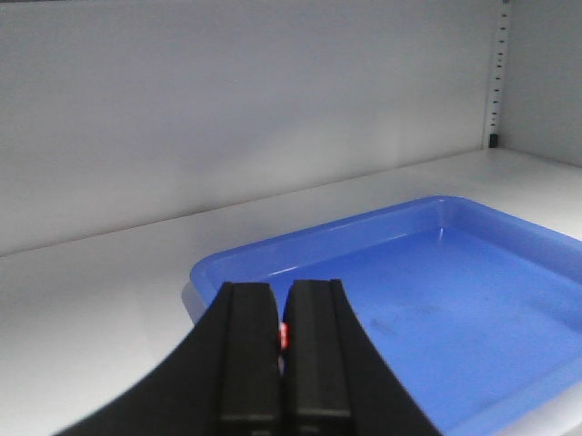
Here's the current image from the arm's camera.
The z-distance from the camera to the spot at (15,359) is 35 centimetres.
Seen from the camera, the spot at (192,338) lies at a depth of 9 centimetres.
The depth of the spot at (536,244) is 43 centimetres.
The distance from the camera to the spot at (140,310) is 40 centimetres.
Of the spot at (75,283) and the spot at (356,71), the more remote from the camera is the spot at (356,71).
